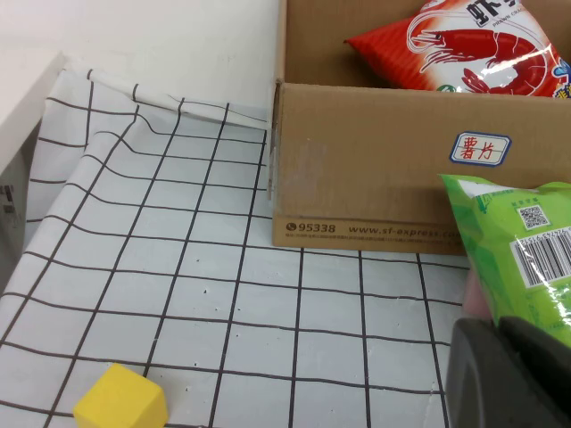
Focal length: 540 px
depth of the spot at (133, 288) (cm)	42.6
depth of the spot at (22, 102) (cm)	53.3
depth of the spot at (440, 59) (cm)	47.6
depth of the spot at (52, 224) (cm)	47.6
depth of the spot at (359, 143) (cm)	38.3
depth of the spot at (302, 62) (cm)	57.4
